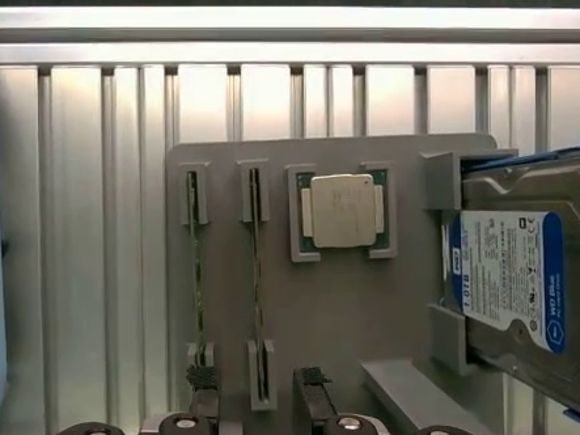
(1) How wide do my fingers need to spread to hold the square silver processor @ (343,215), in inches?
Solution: 1.9 in
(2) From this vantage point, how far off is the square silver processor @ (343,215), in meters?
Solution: 0.308 m
